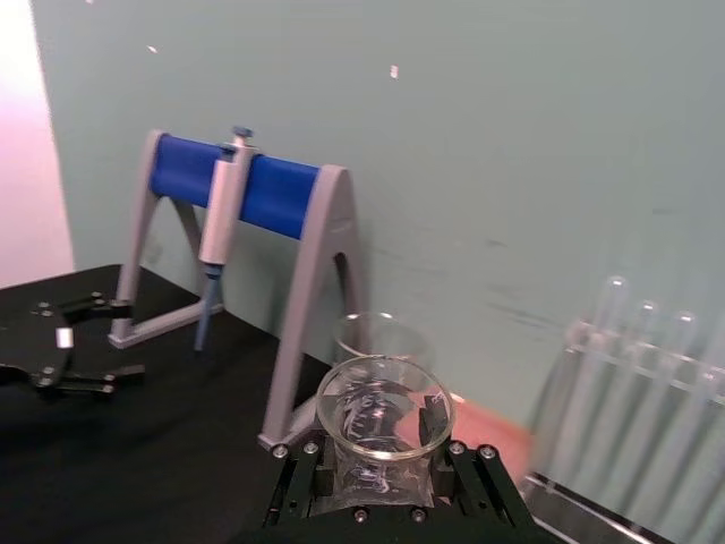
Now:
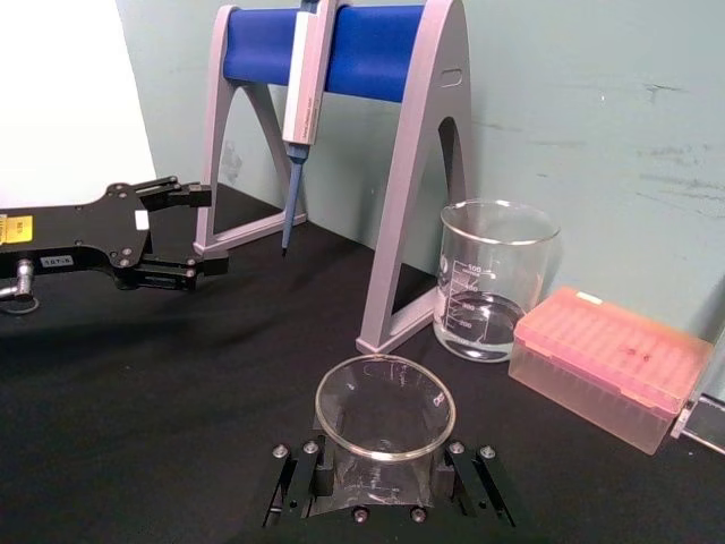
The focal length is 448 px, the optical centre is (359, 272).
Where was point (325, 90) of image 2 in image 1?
[240, 219]
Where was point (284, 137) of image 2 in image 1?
[202, 257]
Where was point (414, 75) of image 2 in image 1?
[310, 223]
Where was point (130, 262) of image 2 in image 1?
[51, 380]
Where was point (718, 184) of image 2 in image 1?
[536, 315]
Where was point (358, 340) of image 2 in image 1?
[260, 436]
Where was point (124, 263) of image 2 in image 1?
[44, 382]
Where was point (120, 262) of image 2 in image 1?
[41, 381]
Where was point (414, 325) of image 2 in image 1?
[311, 422]
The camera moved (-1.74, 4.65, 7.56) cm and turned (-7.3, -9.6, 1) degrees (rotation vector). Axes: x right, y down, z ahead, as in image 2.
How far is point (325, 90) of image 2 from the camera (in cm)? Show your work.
Match in image 1: (240, 219)
Lens distortion: small
Corrected for the turn = (240, 219) rotated by (7.3, 9.6, -1) degrees = (315, 164)
Disparity in y = 164 - 90 = 74 px
Pixels from centre = 164 - 272 = -108 px
Depth = (focal length × move down - pixels from centre × move ahead) / disparity = (448 × 4.65 - (-108) × 7.56) / 74 = (2083.2 - (-816.48)) / 74 = 2899.68 / 74 = 39.2 cm
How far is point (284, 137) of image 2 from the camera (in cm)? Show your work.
Match in image 1: (202, 257)
Lens distortion: small
Corrected for the turn = (202, 257) rotated by (7.3, 9.6, -1) degrees = (280, 203)
Disparity in y = 203 - 137 = 66 px
Pixels from centre = 203 - 272 = -69 px
Depth = (focal length × move down - pixels from centre × move ahead) / disparity = (448 × 4.65 - (-69) × 7.56) / 66 = (2083.2 - (-521.64)) / 66 = 2604.84 / 66 = 39.5 cm
